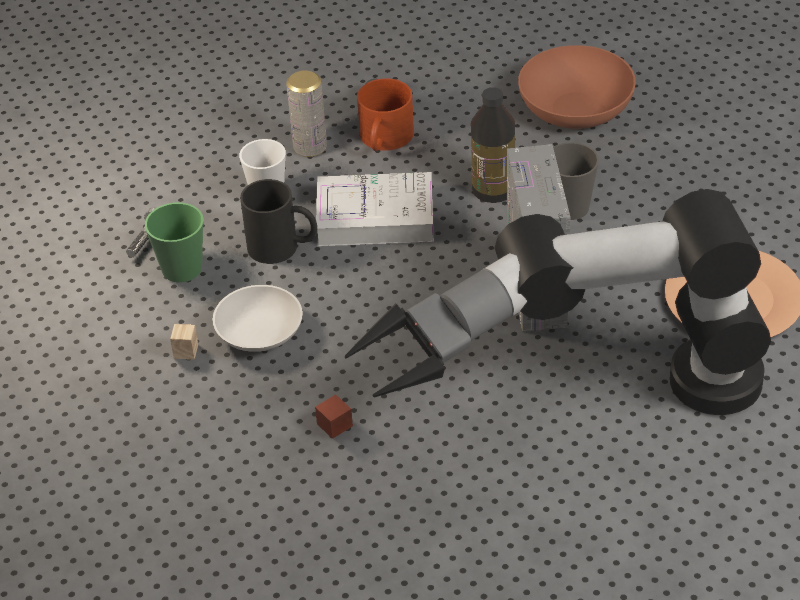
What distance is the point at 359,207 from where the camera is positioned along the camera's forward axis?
279.7 cm

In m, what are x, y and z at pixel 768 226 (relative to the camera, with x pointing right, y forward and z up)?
(0.543, 2.781, 0.108)

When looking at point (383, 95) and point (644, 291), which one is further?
point (383, 95)

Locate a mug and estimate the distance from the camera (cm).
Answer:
(272, 221), 271.3 cm

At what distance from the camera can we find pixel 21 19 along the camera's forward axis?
3.238 m

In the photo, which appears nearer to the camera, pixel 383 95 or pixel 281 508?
pixel 281 508

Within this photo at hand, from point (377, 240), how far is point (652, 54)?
0.625 meters

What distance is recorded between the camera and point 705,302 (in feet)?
7.896

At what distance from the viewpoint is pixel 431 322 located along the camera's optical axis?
241.0cm

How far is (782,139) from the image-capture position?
2922 mm

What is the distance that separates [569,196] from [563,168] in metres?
0.064

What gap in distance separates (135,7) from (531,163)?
973mm

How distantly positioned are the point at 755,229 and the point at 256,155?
753 mm

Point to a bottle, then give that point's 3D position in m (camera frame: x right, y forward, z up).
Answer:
(491,147), at (0.134, 2.770, 0.224)

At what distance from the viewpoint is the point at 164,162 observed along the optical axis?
9.668 feet

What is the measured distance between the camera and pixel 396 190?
2.821 m

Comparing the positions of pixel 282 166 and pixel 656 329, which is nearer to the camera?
pixel 656 329

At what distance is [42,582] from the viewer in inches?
93.21

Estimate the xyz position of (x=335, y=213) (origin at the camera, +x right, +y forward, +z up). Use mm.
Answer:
(-95, 2790, 128)
